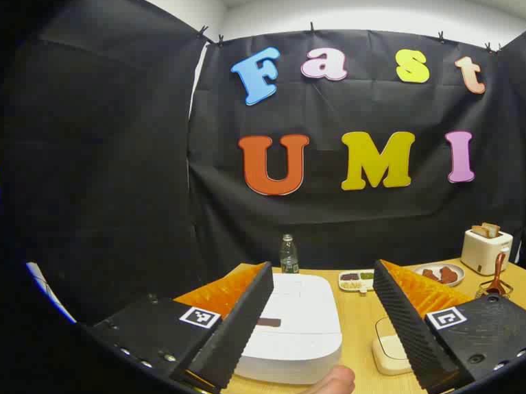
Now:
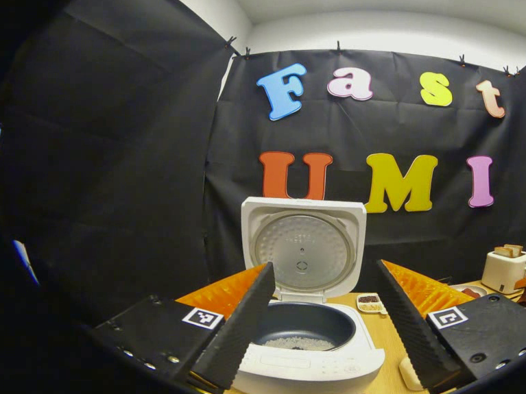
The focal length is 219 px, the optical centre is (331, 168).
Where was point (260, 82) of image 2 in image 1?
[235, 68]
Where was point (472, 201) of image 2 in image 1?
[451, 177]
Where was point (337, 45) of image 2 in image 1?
[311, 26]
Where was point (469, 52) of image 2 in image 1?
[448, 28]
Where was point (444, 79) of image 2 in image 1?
[420, 55]
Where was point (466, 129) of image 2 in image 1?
[444, 105]
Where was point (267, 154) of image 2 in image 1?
[246, 139]
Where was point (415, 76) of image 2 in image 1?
[391, 53]
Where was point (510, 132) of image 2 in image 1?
[491, 108]
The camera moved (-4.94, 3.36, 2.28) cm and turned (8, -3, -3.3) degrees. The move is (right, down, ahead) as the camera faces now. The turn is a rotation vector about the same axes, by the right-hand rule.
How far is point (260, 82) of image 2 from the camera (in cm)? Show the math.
Same point in image 1: (235, 68)
Lens distortion: too large to triangulate
Estimated depth ≈ 102.2 cm
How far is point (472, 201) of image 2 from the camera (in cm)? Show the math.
Same point in image 1: (451, 177)
Lens distortion: too large to triangulate
Estimated depth ≈ 87.9 cm
